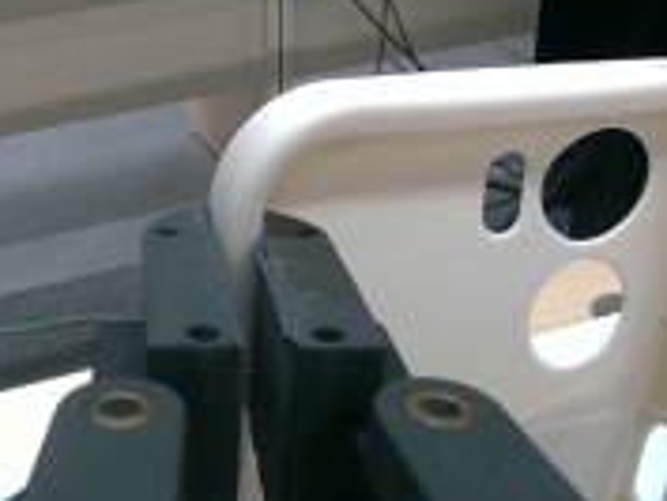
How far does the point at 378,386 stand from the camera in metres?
0.080

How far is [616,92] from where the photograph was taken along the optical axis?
155 millimetres

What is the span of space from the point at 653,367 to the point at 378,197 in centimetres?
9.8

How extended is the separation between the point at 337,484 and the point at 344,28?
1.721m

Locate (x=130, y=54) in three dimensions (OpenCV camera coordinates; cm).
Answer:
(-40.0, -38.8, 156.2)

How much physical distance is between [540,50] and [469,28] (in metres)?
0.462

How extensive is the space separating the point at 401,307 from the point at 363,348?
85 millimetres

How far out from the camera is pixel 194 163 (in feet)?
7.031

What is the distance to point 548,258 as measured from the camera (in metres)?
0.178

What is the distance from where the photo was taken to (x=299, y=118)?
11.7cm

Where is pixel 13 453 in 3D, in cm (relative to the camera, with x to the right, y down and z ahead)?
(-18.0, 11.6, 44.0)

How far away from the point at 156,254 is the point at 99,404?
0.030 m

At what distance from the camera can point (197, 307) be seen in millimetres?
84

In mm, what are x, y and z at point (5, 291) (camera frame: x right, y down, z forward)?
(-682, 89, 1618)

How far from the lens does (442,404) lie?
0.076m

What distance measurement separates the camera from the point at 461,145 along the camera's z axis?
5.77 inches

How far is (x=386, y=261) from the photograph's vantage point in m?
0.154

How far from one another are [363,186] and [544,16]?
53.68 inches
